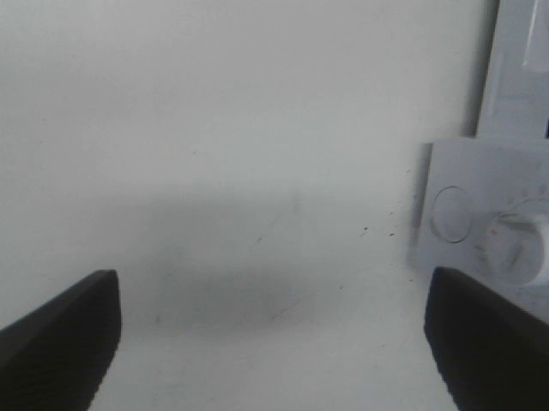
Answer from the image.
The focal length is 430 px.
From where the picture was taken, the knob @ 517,243 is about 8.5 inches away.
Measured against the claw, the round button @ 452,211 lies right.
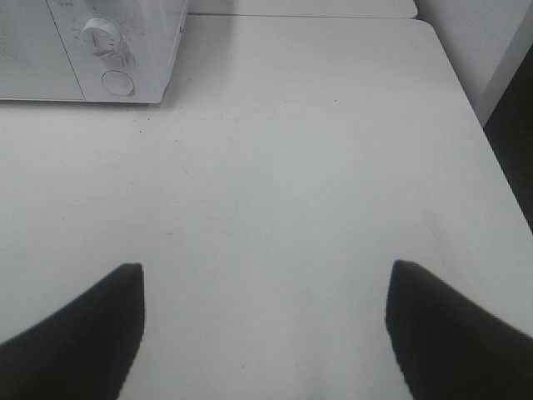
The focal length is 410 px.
From where the picture was taken, the microwave @ 91,50 is about 17.3 inches away.
Measured against the claw, the microwave @ 91,50 lies left.
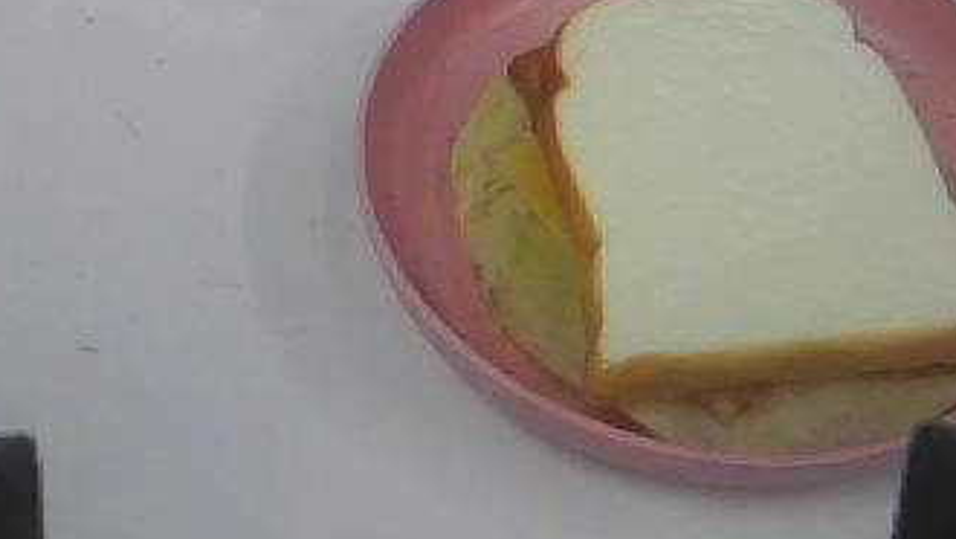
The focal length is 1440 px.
From where the picture was taken, the pink plate @ 433,73 is about 17.9 inches away.
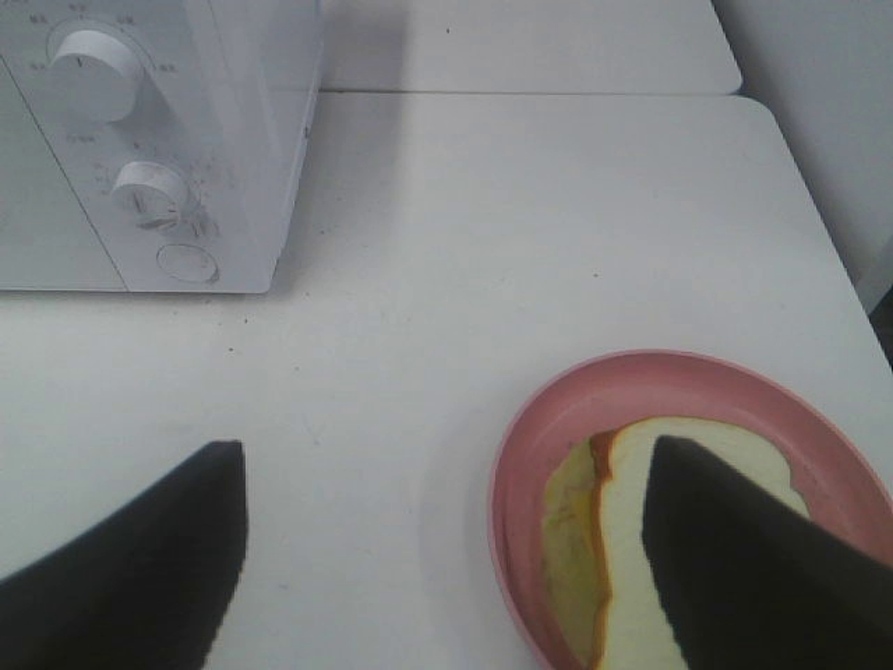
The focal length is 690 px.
From where the picture was taken, the plate @ 656,377 is about 16.6 inches away.
